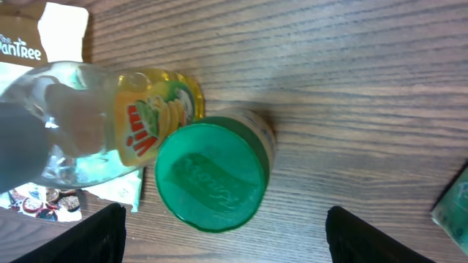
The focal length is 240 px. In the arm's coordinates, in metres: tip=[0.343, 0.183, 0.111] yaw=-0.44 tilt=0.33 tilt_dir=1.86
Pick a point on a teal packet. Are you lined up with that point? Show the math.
Teal packet: pixel (449, 212)
Where the gripper would land: (246, 182)
Error right in the picture ≈ 0.135 m
Error up in the picture ≈ -0.035 m
Picture right, in the arm's axes = (cos(yaw), sin(yaw)) = (cos(-0.44), sin(-0.44)) = (0.905, -0.426)
Picture up, in the arm's axes = (-sin(yaw), cos(yaw)) = (0.426, 0.905)
Move = error right · picture right + error up · picture up = 0.135 · (0.905, -0.426) + (-0.035) · (0.426, 0.905) = (0.107, -0.089) m
Target = tip + move = (0.343, 0.183) + (0.107, -0.089) = (0.450, 0.094) m
Length of the move = √(0.107² + (-0.089)²) = 0.139 m
Lined up (within 0.02 m)? 0.139 ≥ 0.02, so no
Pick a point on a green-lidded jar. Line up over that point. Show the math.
Green-lidded jar: pixel (216, 155)
Where the gripper would land: (246, 182)
Error right in the picture ≈ -0.018 m
Error up in the picture ≈ 0.014 m
Picture right, in the arm's axes = (cos(yaw), sin(yaw)) = (cos(-0.44), sin(-0.44)) = (0.905, -0.426)
Picture up, in the arm's axes = (-sin(yaw), cos(yaw)) = (0.426, 0.905)
Move = error right · picture right + error up · picture up = -0.018 · (0.905, -0.426) + 0.014 · (0.426, 0.905) = (-0.010, 0.020) m
Target = tip + move = (0.343, 0.183) + (-0.010, 0.020) = (0.333, 0.203) m
Length of the move = √((-0.010)² + 0.020²) = 0.022 m
Lined up before moving (within 0.02 m)? 0.022 ≥ 0.02, so no
